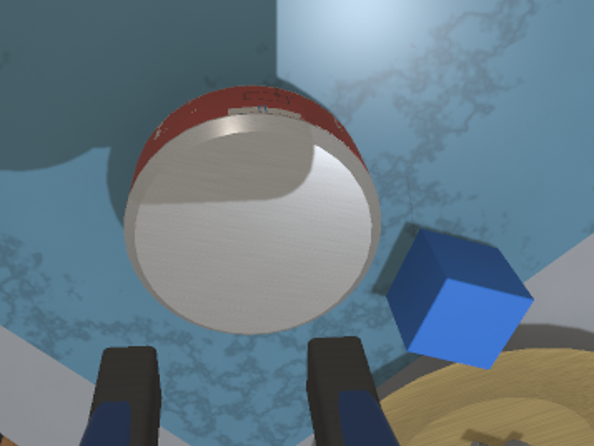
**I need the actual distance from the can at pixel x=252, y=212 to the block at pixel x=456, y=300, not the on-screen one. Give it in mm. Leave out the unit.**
81

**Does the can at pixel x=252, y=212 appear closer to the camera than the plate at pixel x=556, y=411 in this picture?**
yes

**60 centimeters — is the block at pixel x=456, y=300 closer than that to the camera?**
yes

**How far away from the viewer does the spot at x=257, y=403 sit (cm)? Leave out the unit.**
29.6

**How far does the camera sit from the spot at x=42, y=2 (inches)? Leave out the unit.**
7.8

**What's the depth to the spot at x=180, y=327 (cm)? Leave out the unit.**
27.0

